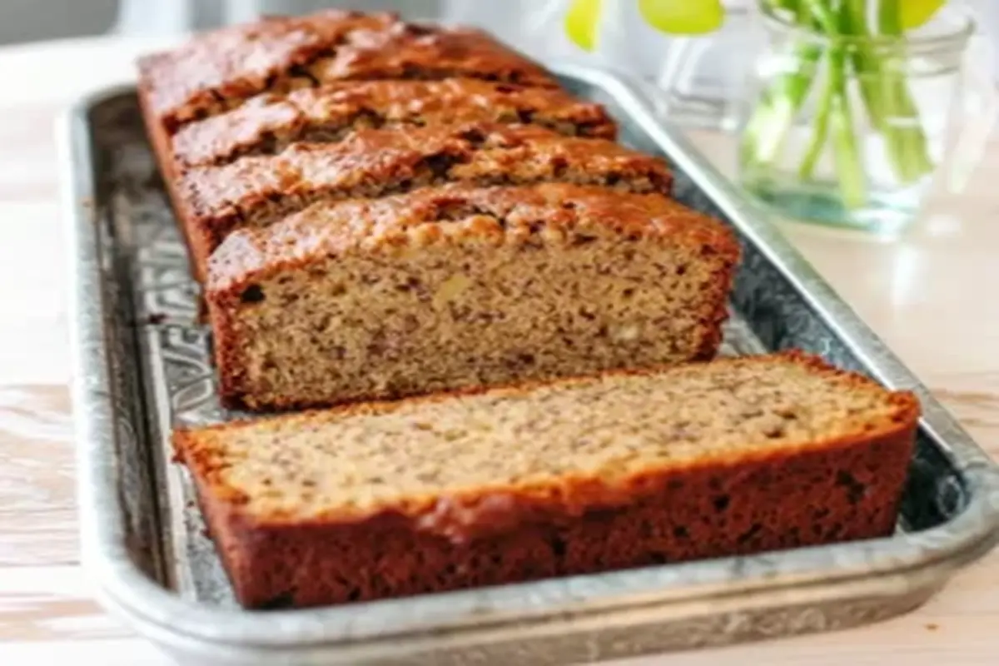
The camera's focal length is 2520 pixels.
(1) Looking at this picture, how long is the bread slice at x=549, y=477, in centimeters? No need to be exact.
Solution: It's about 11 cm long.
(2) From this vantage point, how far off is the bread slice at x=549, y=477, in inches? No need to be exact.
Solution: About 15 in.
